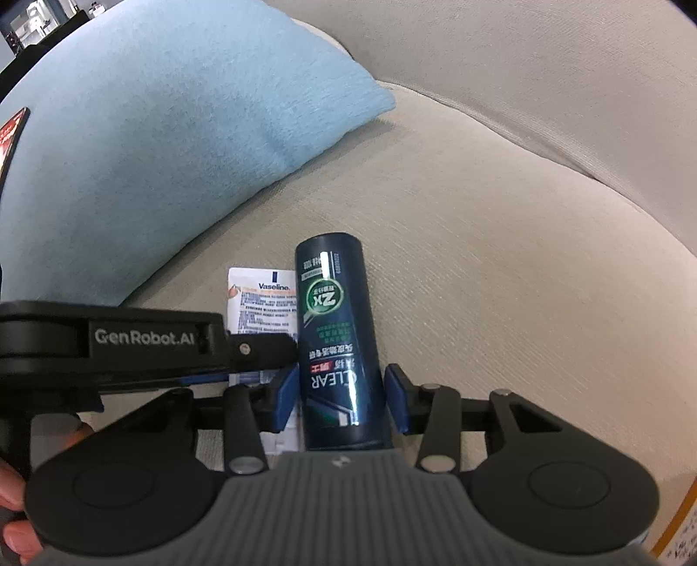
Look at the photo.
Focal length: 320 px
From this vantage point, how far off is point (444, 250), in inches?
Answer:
9.8 in
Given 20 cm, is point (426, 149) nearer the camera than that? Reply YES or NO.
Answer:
NO
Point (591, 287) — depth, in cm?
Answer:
21.0 cm
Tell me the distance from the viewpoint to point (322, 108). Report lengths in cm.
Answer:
25.9 cm
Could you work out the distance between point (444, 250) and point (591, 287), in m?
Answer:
0.129 m
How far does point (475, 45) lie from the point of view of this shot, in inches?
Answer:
10.3 in
